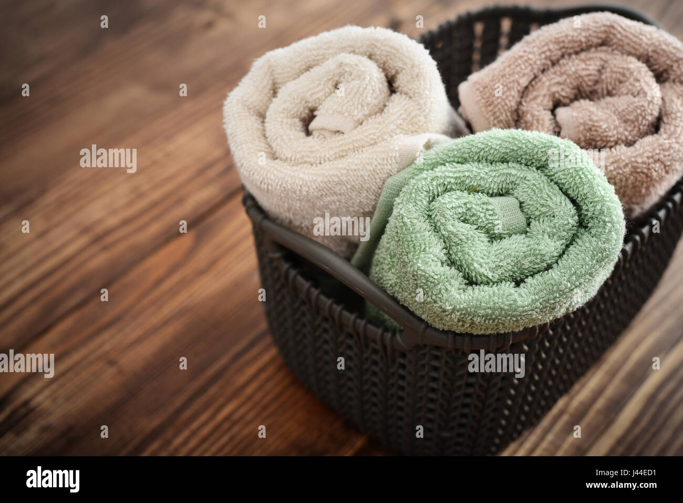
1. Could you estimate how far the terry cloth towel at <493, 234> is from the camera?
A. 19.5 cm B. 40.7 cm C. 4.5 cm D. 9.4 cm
B.
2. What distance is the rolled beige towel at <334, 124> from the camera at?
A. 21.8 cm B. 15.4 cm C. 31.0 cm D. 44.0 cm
D.
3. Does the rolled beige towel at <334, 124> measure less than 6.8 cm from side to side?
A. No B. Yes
A.
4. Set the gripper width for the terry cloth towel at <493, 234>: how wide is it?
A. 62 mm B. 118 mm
B.
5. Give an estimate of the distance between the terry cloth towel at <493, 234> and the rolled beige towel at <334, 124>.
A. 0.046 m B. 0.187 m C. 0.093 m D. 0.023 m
C.
